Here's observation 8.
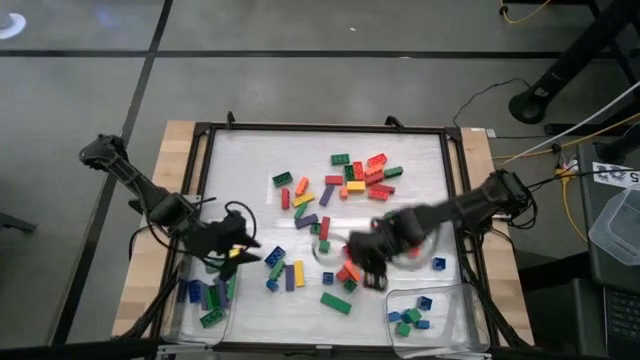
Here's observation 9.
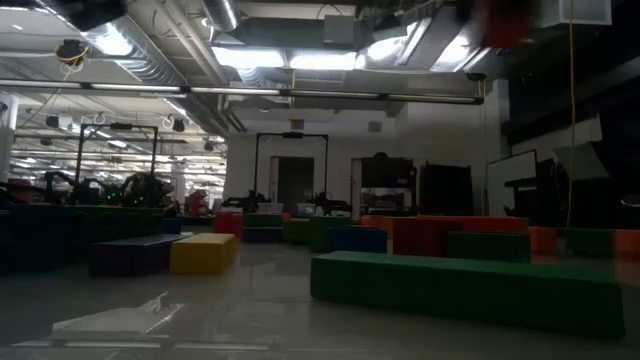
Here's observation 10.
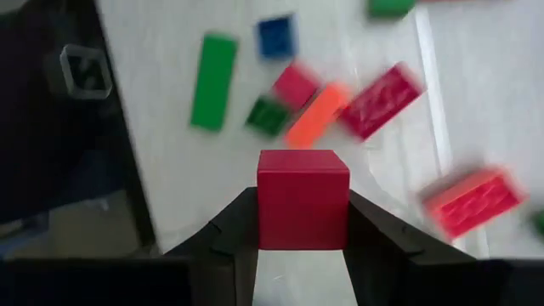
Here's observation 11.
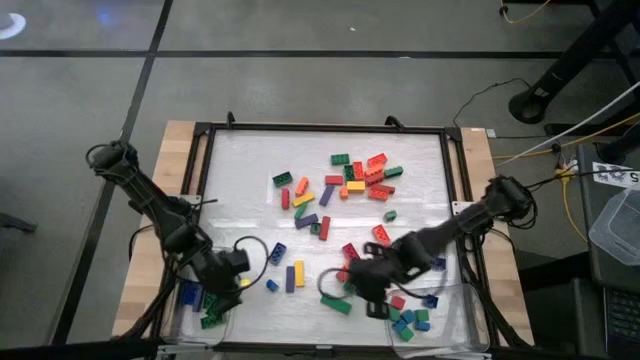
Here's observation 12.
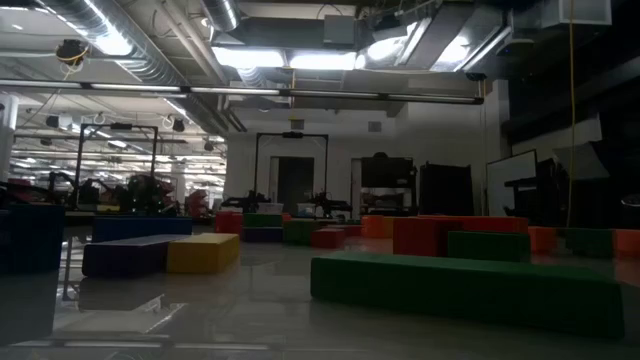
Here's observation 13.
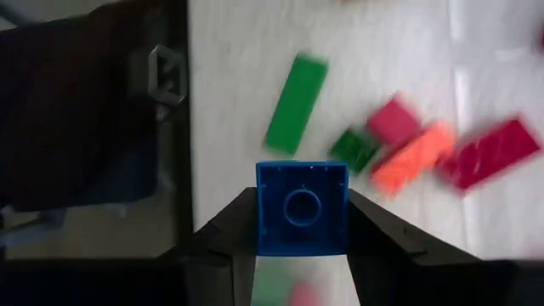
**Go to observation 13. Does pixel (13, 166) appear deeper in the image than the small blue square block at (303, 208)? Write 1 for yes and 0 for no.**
1

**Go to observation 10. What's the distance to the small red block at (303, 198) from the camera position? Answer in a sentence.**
Judging by eye, the small red block at (303, 198) is 8.9 centimetres from the camera.

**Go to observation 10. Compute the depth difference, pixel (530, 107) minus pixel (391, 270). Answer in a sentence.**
Relative to the camera, pixel (530, 107) is deeper than pixel (391, 270) by 15.8 centimetres.

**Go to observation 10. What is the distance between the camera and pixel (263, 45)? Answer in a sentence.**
The camera sees pixel (263, 45) at a depth of 23.7 centimetres.

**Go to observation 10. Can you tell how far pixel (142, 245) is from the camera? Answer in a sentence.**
The camera is separated from pixel (142, 245) by 32.5 centimetres.

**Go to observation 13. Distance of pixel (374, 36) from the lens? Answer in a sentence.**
The image puts pixel (374, 36) at a depth of 23.8 centimetres.

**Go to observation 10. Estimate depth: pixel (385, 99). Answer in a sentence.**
Relative to the camera, pixel (385, 99) sits at a depth of 22.6 centimetres.

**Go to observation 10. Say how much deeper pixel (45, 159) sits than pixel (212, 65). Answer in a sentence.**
Behind pixel (212, 65), at a greater camera distance, sits pixel (45, 159), by 33.5 centimetres.

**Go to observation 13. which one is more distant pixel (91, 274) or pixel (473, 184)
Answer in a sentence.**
In terms of distance to the camera, between pixel (91, 274) and pixel (473, 184) the larger belongs to pixel (473, 184).

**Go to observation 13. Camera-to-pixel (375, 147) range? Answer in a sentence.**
Pixel (375, 147) sits 21.9 centimetres from the camera.

